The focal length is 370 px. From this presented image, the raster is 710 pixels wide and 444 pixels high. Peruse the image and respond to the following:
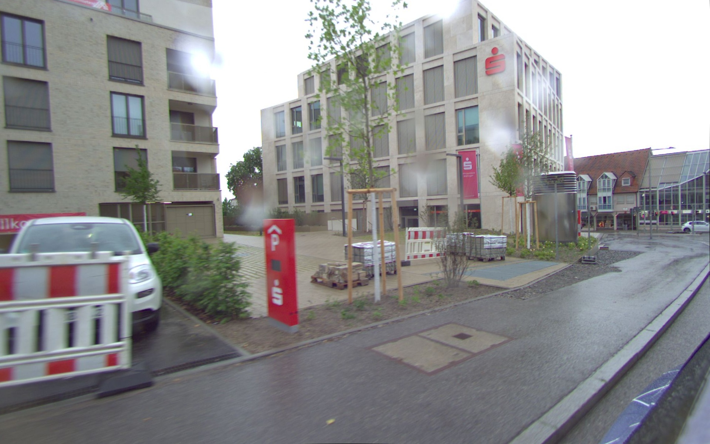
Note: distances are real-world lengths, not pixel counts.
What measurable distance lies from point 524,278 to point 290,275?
5811mm

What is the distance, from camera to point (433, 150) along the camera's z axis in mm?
31012

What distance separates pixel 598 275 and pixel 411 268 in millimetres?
4575

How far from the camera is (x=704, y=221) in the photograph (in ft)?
151

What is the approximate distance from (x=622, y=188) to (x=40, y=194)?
75229 millimetres

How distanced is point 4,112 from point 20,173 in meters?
2.75

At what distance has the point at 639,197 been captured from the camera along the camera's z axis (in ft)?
197

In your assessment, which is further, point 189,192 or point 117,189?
point 189,192

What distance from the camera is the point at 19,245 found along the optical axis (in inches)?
175

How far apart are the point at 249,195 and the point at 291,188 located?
33.9 meters

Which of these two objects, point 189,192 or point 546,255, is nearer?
point 546,255

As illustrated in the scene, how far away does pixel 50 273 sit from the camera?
2968mm

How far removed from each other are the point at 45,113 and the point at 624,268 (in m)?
24.9

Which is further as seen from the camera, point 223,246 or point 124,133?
point 124,133

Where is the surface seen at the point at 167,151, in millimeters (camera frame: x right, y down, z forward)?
(-10633, -3737, 21356)

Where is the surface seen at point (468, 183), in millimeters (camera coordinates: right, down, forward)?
(7546, -2081, 23400)

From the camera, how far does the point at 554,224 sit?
15711 mm

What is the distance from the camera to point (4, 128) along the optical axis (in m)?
17.0

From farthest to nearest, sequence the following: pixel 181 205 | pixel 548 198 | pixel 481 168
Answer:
pixel 481 168 > pixel 181 205 > pixel 548 198

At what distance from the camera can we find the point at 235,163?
79085 millimetres

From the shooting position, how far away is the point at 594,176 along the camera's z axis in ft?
220

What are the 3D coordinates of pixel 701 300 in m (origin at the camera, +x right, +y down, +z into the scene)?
(6.42, 1.46, 6.72)

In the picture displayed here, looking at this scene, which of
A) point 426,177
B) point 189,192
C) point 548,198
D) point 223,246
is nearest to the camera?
point 223,246
